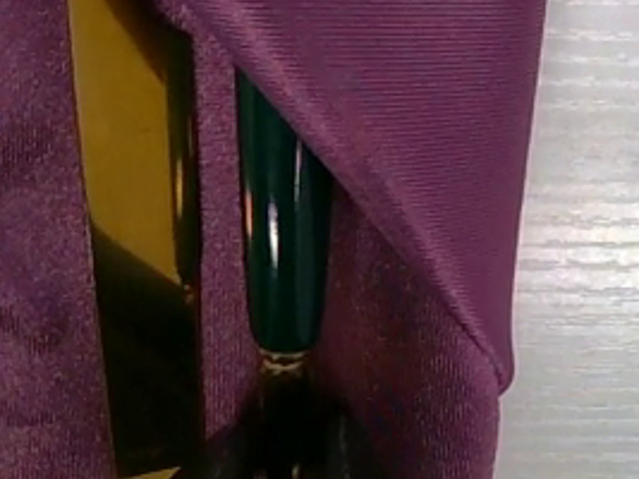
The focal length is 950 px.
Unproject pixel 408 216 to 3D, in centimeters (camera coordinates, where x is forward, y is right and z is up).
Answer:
(12.7, 1.2, 0.3)

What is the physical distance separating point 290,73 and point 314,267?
0.027m

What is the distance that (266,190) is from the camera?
125 millimetres

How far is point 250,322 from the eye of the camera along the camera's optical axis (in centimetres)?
13.4

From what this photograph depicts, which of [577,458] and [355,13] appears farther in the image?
[577,458]

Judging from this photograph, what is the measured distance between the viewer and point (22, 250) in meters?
0.137

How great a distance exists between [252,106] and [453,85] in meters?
0.026

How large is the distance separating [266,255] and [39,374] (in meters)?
0.043

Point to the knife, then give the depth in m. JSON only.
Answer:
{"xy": [130, 199], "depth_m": 0.132}

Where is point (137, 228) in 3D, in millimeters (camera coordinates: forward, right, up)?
(133, -25, 1)

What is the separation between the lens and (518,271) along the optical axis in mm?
142

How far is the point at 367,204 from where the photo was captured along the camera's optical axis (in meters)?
0.126

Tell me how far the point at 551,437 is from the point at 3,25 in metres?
0.103

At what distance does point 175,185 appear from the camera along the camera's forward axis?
13.0 cm

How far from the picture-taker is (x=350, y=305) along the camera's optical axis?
0.446ft

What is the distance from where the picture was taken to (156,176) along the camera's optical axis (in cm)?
13.0

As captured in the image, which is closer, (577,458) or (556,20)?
(556,20)
